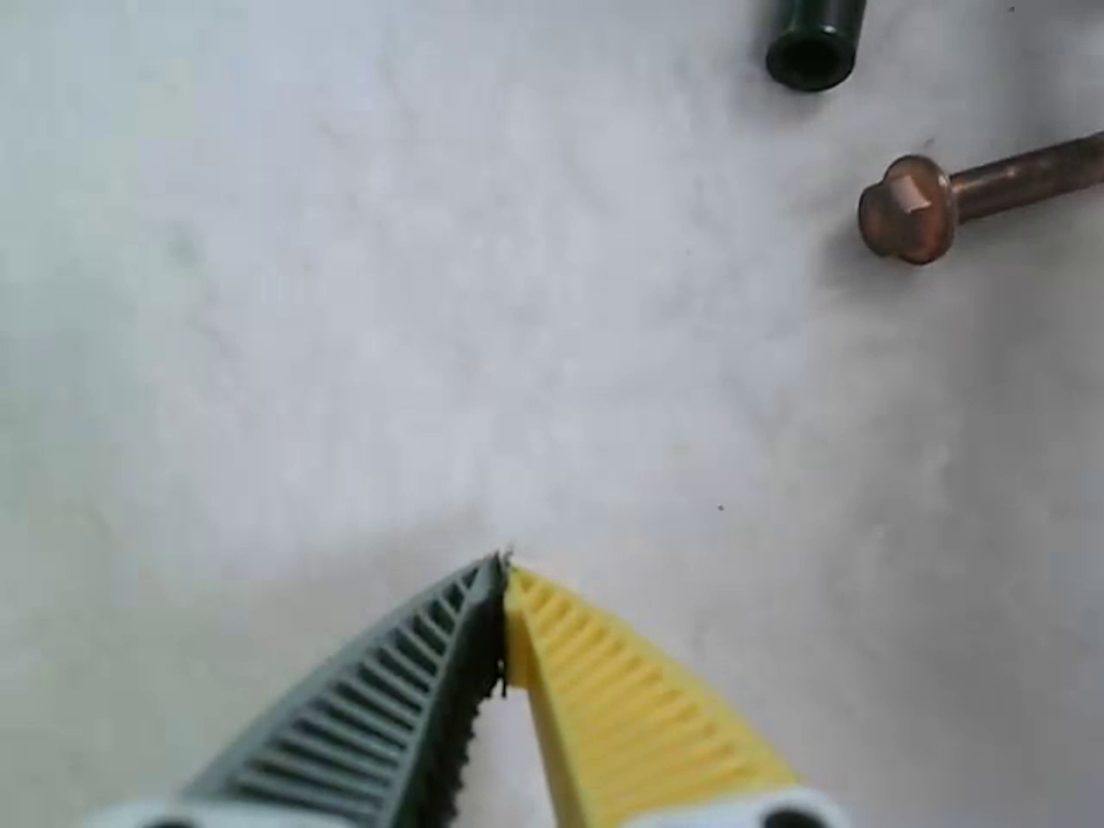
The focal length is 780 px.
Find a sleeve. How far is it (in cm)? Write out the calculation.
Position in the image: (815, 38)
Edges: (770, 46), (858, 46)
Apparent span = 858 - 770 = 88 px
Actual span ≈ 1.8 cm
Depth = focal length × actual span / apparent span = 780 × 1.8 / 88 = 16.0 cm
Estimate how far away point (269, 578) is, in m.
0.148
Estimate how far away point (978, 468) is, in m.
0.148
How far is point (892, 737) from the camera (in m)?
0.137
